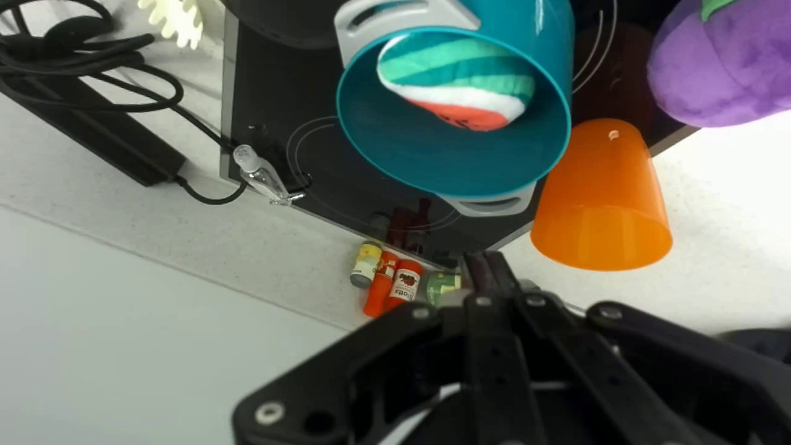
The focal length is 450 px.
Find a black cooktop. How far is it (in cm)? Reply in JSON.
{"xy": [284, 70], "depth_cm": 33.1}
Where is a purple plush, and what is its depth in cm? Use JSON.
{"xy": [720, 59], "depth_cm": 18.1}
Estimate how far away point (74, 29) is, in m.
0.329
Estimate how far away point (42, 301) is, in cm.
44.8
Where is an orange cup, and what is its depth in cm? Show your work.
Pixel: (600, 226)
Opposite edges: (575, 127), (609, 270)
Size in pixels = √((609 − 575)² + (270 − 127)²) = 147 px
Actual size ≈ 9.5 cm
Depth = focal length × actual size / size in pixels = 450 × 9.5 / 147 = 29.1 cm
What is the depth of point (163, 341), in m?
0.469
